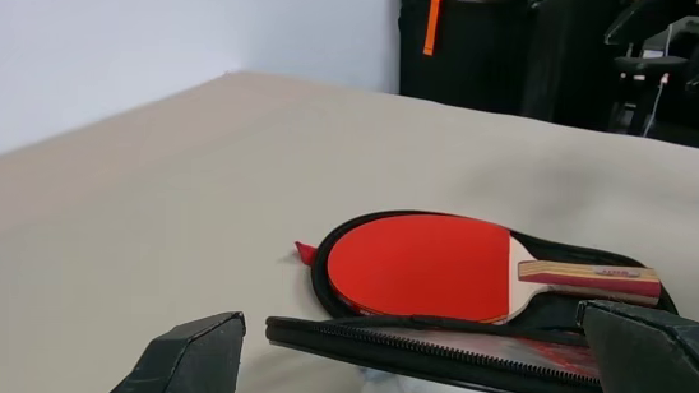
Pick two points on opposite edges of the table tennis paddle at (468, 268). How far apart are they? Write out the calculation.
Actual size ≈ 23.9 cm
Opposite edges: (328, 258), (659, 282)
Size in the image = sqrt((659 - 328)^2 + (282 - 258)^2) = 332 px
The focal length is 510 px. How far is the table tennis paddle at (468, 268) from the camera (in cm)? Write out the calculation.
Depth = focal length * actual size / size in the image = 510 * 23.9 / 332 = 36.7 cm
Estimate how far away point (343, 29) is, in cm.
108.1
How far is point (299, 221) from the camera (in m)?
0.461
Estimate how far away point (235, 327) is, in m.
0.103
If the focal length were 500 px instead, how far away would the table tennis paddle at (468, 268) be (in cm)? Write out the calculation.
Depth = focal length * actual size / size in the image = 500 * 23.9 / 332 = 36.0 cm
